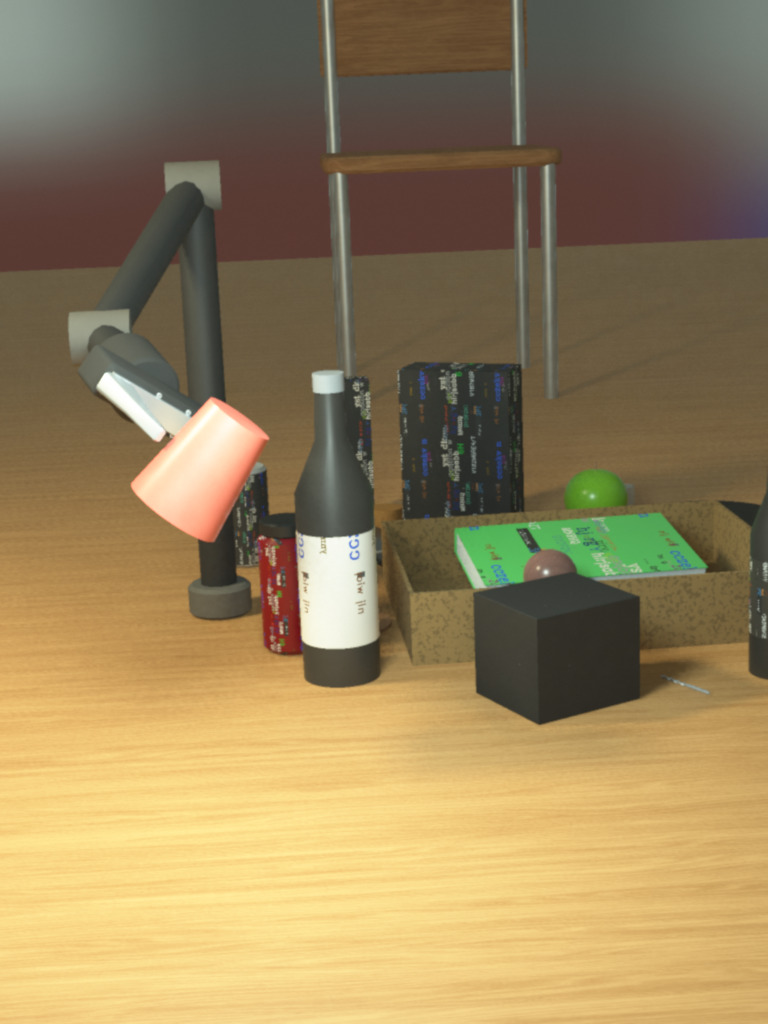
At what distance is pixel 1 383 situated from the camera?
3523 millimetres

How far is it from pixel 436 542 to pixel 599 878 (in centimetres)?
78.1

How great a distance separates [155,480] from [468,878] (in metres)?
0.415

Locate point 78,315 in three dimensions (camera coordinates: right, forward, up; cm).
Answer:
(-29.7, 158.4, 19.1)

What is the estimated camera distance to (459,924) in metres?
1.109

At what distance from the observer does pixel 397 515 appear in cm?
215.7

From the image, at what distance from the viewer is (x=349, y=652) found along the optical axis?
1.566m

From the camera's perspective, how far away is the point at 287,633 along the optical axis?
1663 mm

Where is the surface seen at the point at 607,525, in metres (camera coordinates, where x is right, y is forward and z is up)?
(0.253, 1.845, -0.015)

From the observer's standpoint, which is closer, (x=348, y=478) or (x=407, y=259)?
(x=348, y=478)

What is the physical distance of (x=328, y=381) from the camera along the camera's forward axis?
1.526 m

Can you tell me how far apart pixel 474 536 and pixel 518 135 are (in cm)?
170.8

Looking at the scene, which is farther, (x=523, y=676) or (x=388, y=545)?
(x=388, y=545)

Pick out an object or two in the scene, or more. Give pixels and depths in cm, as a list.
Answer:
- cup [202,470]: 133.1 cm

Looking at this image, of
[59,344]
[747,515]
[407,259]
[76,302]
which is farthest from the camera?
[407,259]

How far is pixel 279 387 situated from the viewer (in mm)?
3324

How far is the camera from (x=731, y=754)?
137.7 cm

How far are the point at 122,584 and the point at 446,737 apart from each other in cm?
64.5
